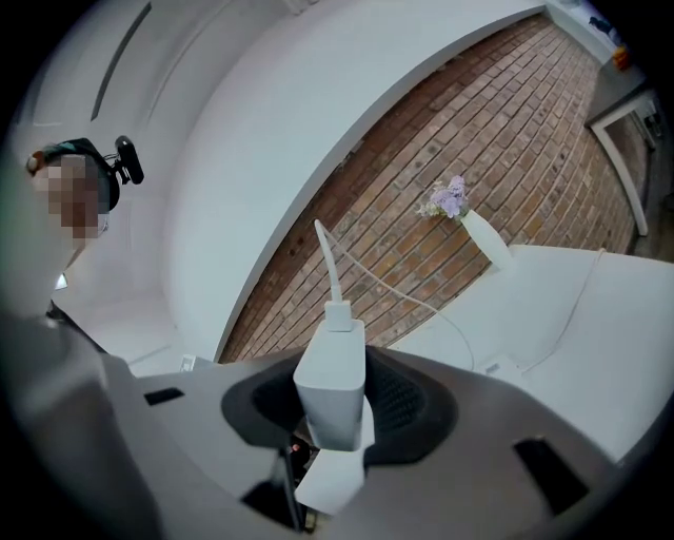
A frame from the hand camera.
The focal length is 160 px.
> Work out which of the white charger at <332, 391> and pixel <215, 274> is closer to the camera.
The white charger at <332, 391>
> How far into the scene is pixel <375, 254>, counting from the camera? [mm]
626 mm
> Give me the depth of pixel <471, 220>. [mm]
388 mm
> Is pixel <372, 326> more distant from the camera than 360 mm? (Y/N)
Y
> how far away is pixel <281, 281> from the camera in this shot
[mm]
846 mm
> Which is nearer to us in this shot, pixel <472, 239> or pixel <313, 247>?
Pixel <472, 239>
